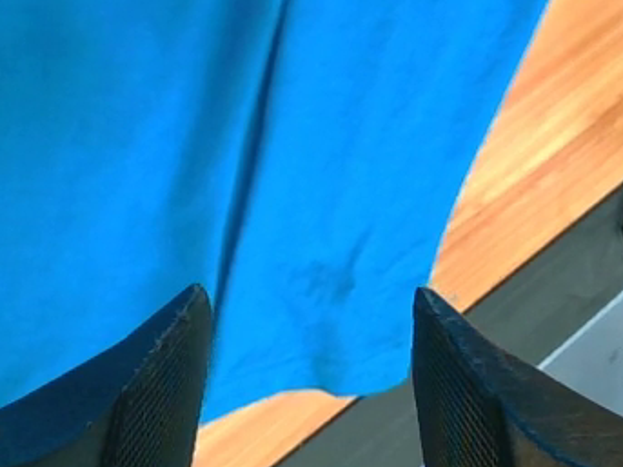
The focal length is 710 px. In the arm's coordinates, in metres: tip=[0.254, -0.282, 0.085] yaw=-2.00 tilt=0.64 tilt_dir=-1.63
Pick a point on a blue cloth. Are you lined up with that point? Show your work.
Blue cloth: at (189, 26)
Going straight down, the gripper lands at: (155, 147)
Offset right in the picture ~ 0.014 m
Offset up in the picture ~ 0.033 m
Picture right, in the arm's axes = (cos(yaw), sin(yaw)) = (cos(-2.00), sin(-2.00)) = (-0.416, -0.909)
Picture up, in the arm's axes = (-sin(yaw), cos(yaw)) = (0.909, -0.416)
Move = offset right * picture right + offset up * picture up = 0.014 * (-0.416, -0.909) + 0.033 * (0.909, -0.416) = (0.024, -0.026) m
Goal = tip + move = (0.254, -0.282) + (0.024, -0.026) = (0.278, -0.308) m
Distance to move = sqrt(0.024**2 + (-0.026)**2) = 0.035 m
Lined up (within 0.02 m)? 0.035 >= 0.02, so no
